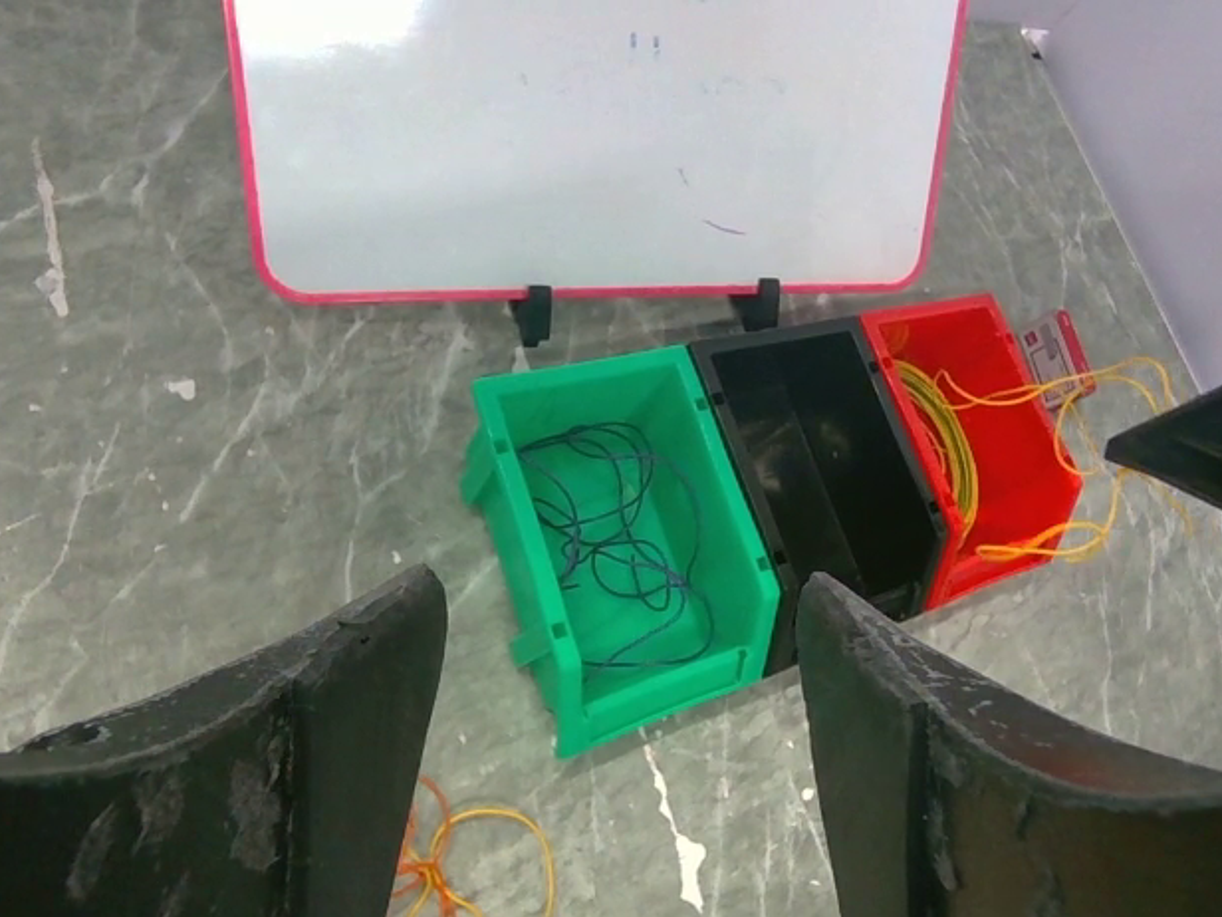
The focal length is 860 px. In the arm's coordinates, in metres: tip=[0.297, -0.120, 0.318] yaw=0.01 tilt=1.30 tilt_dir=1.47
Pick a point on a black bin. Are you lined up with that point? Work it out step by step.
Black bin: pixel (834, 485)
Going straight down, the gripper lands at: (404, 741)
Offset right in the image ≈ 0.249 m
Offset up in the image ≈ 0.170 m
Image right, in the arm's axes = (cos(yaw), sin(yaw)) = (cos(0.01), sin(0.01)) = (1.000, 0.010)
Image up, in the arm's axes = (-sin(yaw), cos(yaw)) = (-0.010, 1.000)
Move = offset right × image right + offset up × image up = 0.249 × (1.000, 0.010) + 0.170 × (-0.010, 1.000) = (0.247, 0.172) m
New position = tip + move = (0.297, -0.120) + (0.247, 0.172) = (0.544, 0.052) m
Length of the move = √(0.247² + 0.172²) = 0.301 m
Lined up (within 0.02 m)? 0.301 ≥ 0.02, so no
